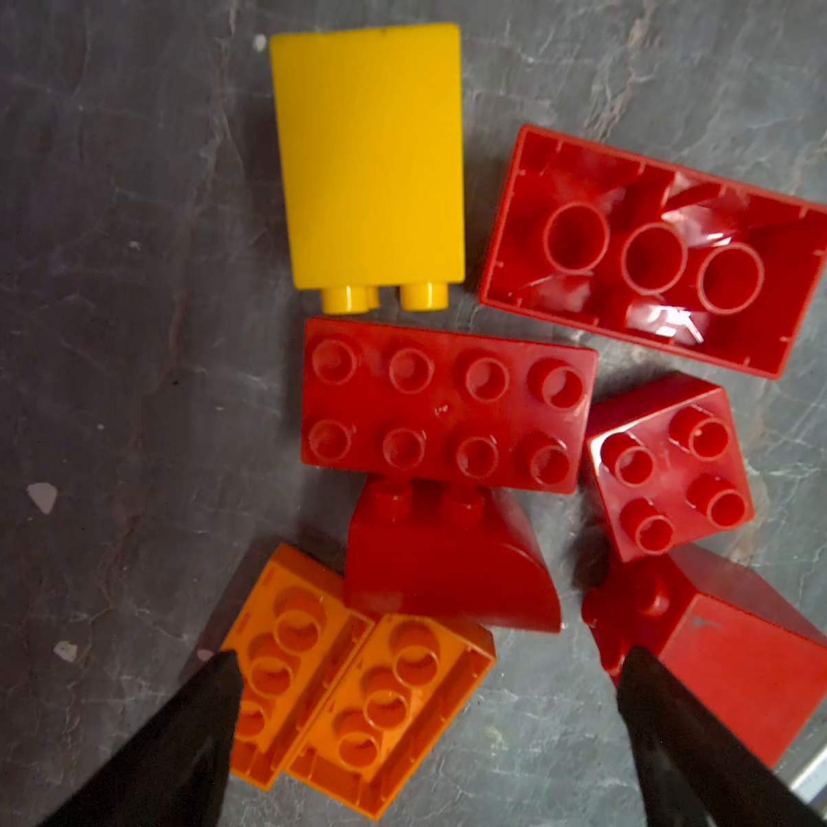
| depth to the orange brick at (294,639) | 12.7 centimeters |
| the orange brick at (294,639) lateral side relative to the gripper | left |
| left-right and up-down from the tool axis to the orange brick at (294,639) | left: 3.6 centimeters, then down: 2.1 centimeters |
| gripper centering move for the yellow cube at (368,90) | left: 0.9 centimeters, then up: 9.7 centimeters |
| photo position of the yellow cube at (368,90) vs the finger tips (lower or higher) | higher |
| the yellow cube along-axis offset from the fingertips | 3.2 centimeters |
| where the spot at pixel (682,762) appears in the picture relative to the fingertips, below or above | below |
